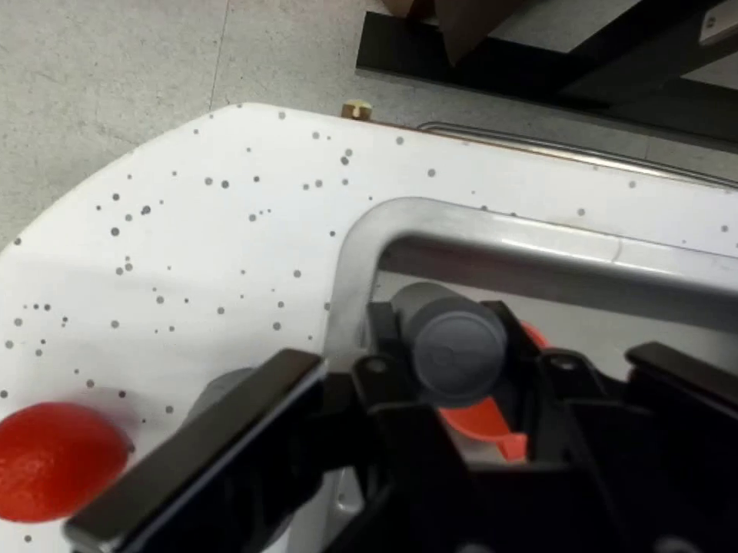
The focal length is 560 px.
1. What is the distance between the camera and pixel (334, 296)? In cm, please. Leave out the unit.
22.1
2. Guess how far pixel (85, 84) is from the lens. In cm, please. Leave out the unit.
74.1
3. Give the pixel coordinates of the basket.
basket not found
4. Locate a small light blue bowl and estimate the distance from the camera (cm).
not visible
